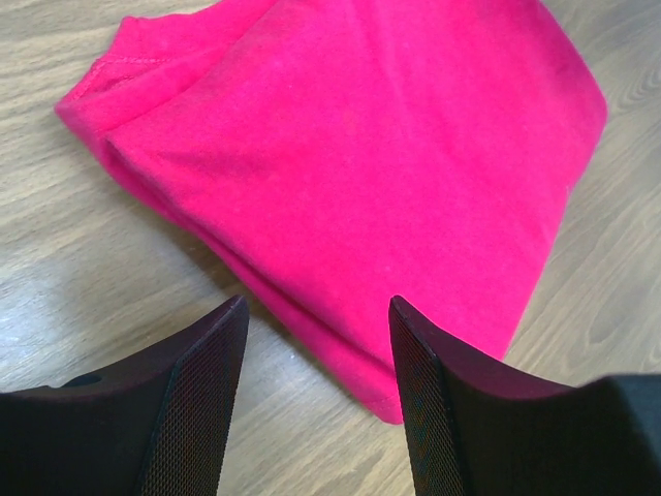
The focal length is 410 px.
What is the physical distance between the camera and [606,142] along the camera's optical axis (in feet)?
1.105

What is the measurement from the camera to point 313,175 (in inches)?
7.26

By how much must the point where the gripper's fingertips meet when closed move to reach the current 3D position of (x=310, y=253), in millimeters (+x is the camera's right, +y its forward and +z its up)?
(-4, 32, 18)

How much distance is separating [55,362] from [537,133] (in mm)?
283

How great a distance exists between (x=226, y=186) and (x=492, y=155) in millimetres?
162

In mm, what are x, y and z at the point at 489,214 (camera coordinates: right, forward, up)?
(92, 238, 23)

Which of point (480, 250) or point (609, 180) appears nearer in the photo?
point (480, 250)

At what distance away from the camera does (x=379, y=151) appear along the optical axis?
0.670 feet

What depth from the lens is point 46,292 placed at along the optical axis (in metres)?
0.149

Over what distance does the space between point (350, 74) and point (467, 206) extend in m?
0.098

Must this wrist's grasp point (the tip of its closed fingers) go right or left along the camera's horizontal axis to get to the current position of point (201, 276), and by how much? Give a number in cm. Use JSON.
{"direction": "left", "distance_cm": 5.1}

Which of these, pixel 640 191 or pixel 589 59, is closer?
pixel 589 59

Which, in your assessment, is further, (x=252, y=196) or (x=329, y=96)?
(x=329, y=96)

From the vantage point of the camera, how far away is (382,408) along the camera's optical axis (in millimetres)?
204

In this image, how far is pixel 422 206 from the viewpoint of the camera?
0.713 feet

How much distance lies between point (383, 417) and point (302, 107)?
158 millimetres

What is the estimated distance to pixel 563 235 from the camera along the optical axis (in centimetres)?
30.2

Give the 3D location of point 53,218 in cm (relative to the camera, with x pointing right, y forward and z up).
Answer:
(-10.6, 15.1, 1.3)

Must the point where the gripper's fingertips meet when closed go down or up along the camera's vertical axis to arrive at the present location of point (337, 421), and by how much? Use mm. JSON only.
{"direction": "down", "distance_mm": 67}

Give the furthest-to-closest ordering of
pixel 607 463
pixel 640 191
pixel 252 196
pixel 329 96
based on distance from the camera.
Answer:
pixel 640 191 > pixel 329 96 > pixel 252 196 > pixel 607 463

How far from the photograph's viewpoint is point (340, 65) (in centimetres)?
18.9

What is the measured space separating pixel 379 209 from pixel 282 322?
73 mm

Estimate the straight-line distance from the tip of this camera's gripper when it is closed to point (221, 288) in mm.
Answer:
53

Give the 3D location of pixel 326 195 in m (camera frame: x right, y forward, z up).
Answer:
(-0.003, 0.188, 0.026)

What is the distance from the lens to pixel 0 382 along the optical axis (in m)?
0.142

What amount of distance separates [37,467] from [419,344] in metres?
0.073

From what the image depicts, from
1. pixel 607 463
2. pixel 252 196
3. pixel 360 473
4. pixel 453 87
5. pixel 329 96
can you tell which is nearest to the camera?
pixel 607 463
